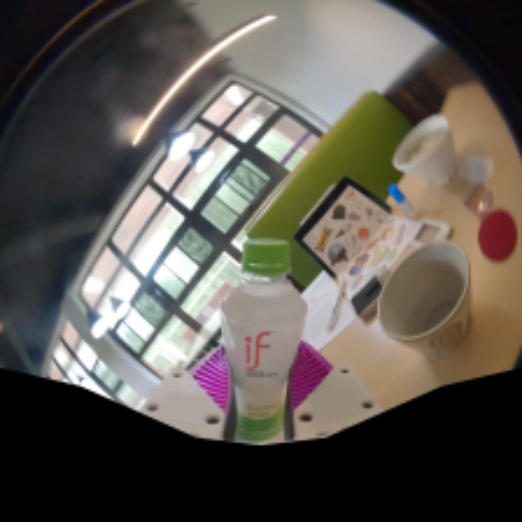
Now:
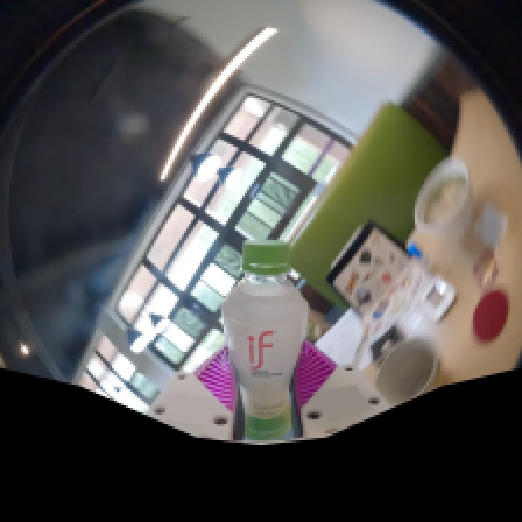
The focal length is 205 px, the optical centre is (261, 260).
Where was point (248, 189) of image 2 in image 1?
[218, 175]
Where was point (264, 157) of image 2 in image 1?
[238, 143]
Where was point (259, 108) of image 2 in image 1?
[240, 97]
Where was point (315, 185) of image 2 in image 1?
[286, 174]
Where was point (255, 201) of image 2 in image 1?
[224, 187]
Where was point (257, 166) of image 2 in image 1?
[230, 152]
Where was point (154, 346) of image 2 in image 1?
[115, 332]
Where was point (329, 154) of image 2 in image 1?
[303, 146]
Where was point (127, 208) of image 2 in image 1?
[97, 186]
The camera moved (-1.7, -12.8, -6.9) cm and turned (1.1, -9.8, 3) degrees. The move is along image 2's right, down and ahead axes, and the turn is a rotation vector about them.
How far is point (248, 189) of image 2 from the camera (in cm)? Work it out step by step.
Same point in image 1: (218, 175)
Lens distortion: too large to triangulate
Depth ~ 308.0 cm
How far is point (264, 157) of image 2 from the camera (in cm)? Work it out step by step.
Same point in image 1: (238, 143)
Lens distortion: too large to triangulate
Depth ~ 294.5 cm
